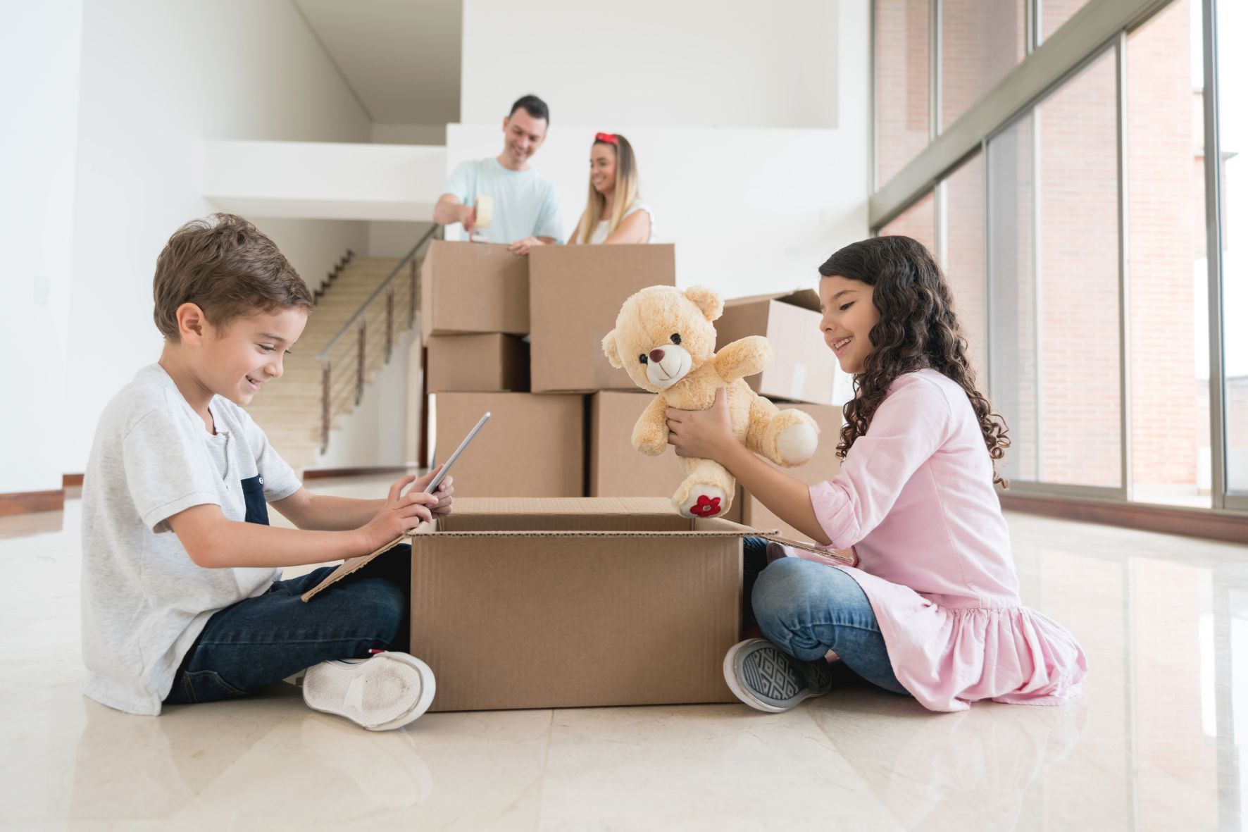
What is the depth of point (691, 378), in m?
1.17
